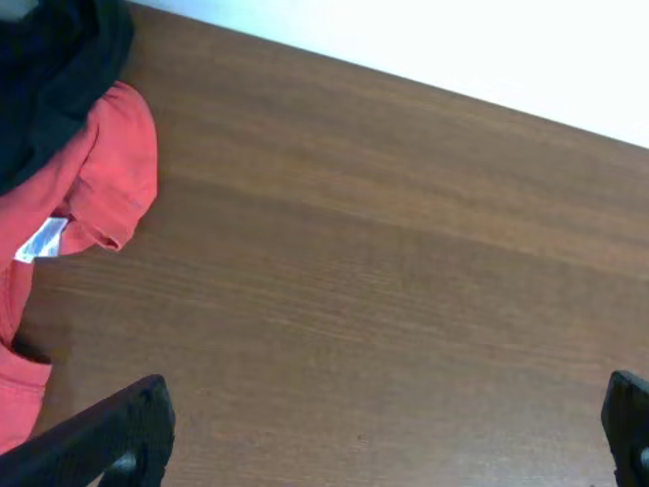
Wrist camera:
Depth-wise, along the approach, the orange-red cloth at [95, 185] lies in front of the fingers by 8.9 in.
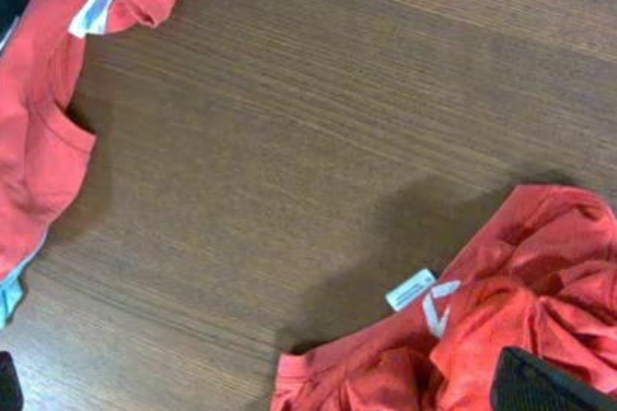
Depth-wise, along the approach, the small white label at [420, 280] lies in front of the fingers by 7.7 in.
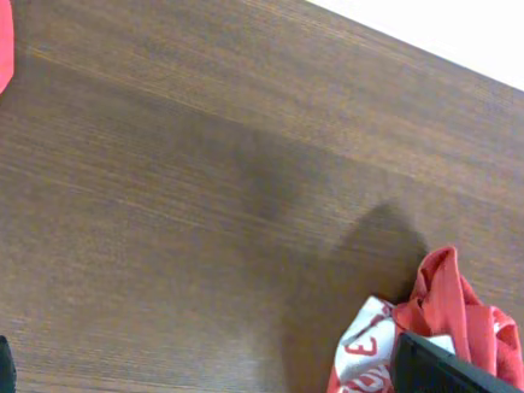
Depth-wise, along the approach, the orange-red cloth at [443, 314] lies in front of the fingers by 7.5 in.
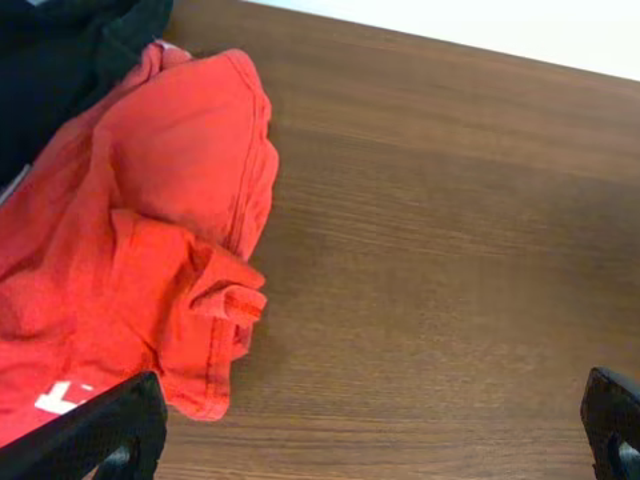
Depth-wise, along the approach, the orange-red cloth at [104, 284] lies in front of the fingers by 5.7 in.
